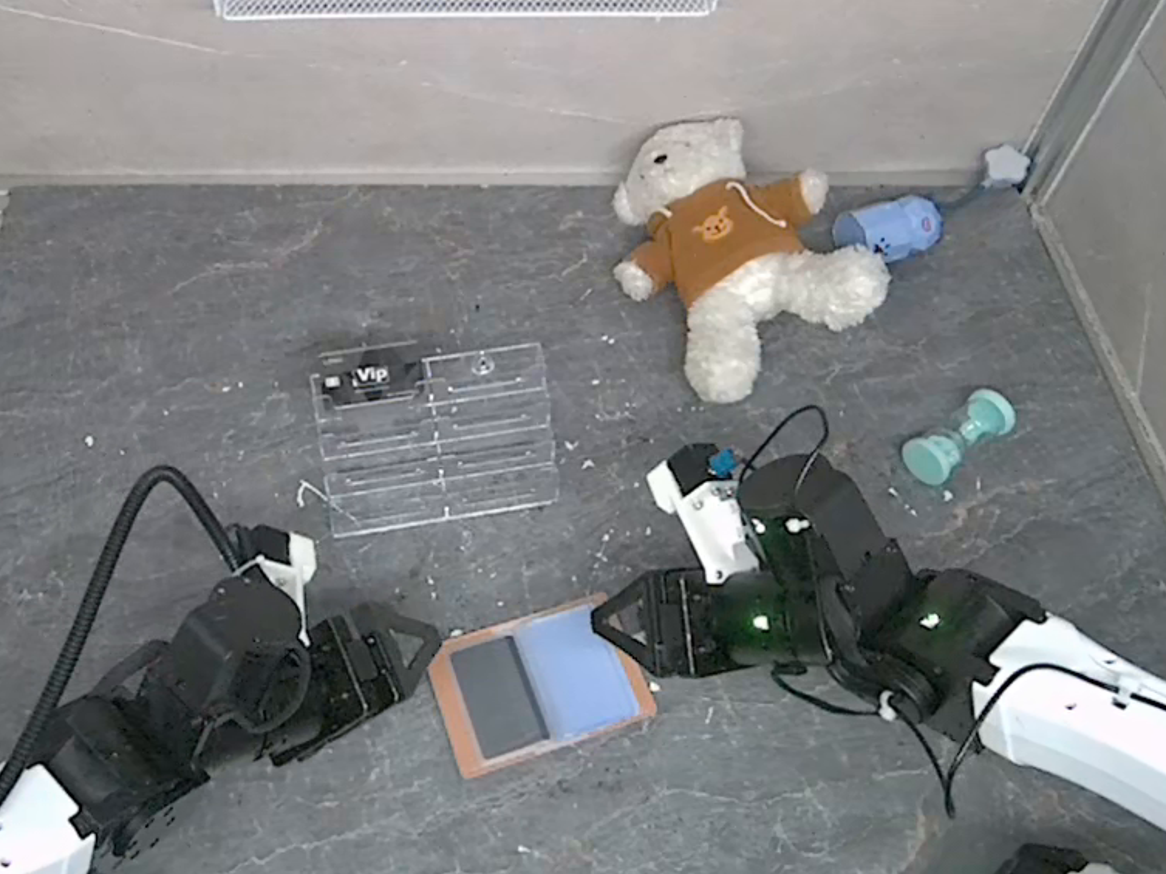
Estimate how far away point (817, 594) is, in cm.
63.0
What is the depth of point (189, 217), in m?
1.206
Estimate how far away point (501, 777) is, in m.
0.839
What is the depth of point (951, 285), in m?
1.144
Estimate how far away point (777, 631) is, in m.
0.684
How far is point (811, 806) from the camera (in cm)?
82.9
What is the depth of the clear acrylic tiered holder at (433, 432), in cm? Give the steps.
Real span ≈ 15.1 cm
Endpoints: (426, 346), (440, 518)
Apparent span = √((440 − 426)² + (518 − 346)²) = 173 px
Focal length ≈ 1130 px
Distance from the camera = focal length × real span ÷ apparent span = 1130 × 15.1 ÷ 173 = 98.6 cm
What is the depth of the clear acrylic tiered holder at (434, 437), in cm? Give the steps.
Real span ≈ 20.5 cm
Endpoints: (318, 447), (550, 427)
Apparent span = √((550 − 318)² + (447 − 427)²) = 233 px
Distance from the camera = focal length × real span ÷ apparent span = 1130 × 20.5 ÷ 233 = 99.4 cm
